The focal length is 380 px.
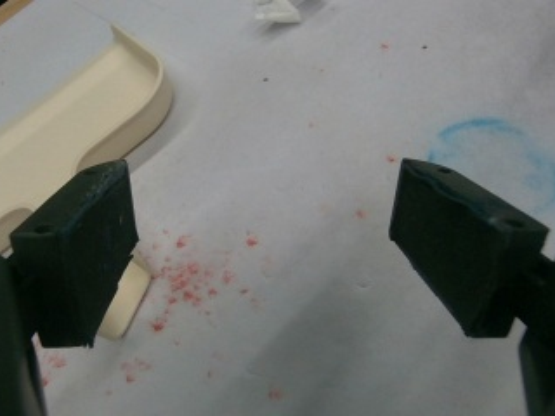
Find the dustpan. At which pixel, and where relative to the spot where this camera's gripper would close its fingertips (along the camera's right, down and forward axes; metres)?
(25, 165), offset (-0.148, -0.021, 0.107)

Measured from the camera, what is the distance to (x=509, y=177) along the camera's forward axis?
5.98 inches

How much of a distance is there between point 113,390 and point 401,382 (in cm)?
10.4

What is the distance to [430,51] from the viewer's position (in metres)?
0.193

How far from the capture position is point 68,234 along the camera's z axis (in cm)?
7.1

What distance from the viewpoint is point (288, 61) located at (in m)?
0.211

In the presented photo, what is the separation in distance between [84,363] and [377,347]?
11.4 cm

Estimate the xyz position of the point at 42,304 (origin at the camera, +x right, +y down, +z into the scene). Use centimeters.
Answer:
(-4.7, 1.9, 7.2)

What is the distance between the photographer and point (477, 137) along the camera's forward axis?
0.163m

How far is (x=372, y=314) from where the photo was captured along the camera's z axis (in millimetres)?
136

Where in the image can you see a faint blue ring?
[495, 156]

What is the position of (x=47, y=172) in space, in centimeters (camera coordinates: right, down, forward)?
(-13.4, -2.1, 20.8)

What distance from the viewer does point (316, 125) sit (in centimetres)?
18.4

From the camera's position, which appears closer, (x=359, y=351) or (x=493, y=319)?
(x=493, y=319)

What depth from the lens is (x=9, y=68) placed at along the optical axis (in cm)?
27.7

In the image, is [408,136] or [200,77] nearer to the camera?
[408,136]

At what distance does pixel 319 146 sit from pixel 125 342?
0.120 meters

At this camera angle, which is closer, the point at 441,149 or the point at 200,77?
the point at 441,149

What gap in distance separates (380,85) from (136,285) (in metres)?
0.148
